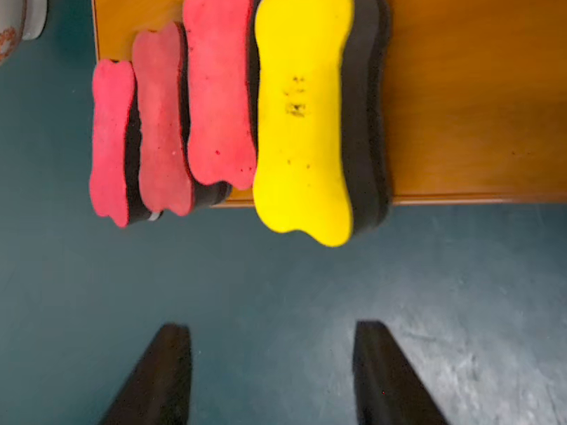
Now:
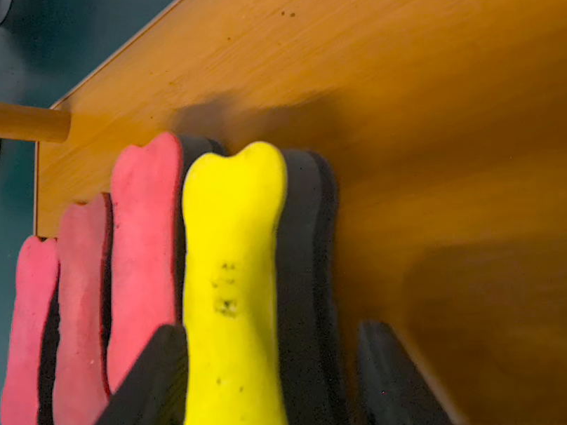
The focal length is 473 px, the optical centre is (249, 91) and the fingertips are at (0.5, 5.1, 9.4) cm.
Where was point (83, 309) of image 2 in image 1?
[162, 115]
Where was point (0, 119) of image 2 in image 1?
out of view
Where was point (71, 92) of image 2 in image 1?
out of view
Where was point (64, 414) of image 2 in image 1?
[149, 191]
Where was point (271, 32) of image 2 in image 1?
out of view
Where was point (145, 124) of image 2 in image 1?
out of view
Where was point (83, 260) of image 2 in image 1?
[160, 77]
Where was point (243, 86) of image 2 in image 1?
out of view
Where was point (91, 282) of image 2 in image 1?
[168, 93]
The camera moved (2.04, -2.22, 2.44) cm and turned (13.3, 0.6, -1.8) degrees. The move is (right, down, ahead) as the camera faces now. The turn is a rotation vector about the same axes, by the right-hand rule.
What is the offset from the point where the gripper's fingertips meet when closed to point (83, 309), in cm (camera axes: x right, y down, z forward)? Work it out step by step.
Same point in image 1: (162, 115)
Lens distortion: small, but non-square pixels can throw off triangulation
Depth by eye ≈ 15.2 cm
Right of the camera ≈ -5.4 cm
Down from the camera ≈ 6.6 cm
Offset = (right, down, depth) - fingertips = (-5.4, 6.6, 15.2) - (0.5, 5.1, 9.4) = (-5.9, 1.5, 5.8) cm
Is that point where the fingertips would close? no
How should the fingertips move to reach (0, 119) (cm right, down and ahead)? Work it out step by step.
Same point in image 1: out of view, so can't triangulate
Depth by eye ≈ 20.9 cm
Right of the camera = (x - centre x) * depth / focal length = (0 - 249) * 20.9 / 473 = -11.0 cm
Down from the camera = (y - centre y) * depth / focal length = (119 - 91) * 20.9 / 473 = 1.2 cm
Offset = (right, down, depth) - fingertips = (-11.0, 1.2, 20.9) - (0.5, 5.1, 9.4) = (-11.5, -3.9, 11.5) cm
Is that point where the fingertips would close? no
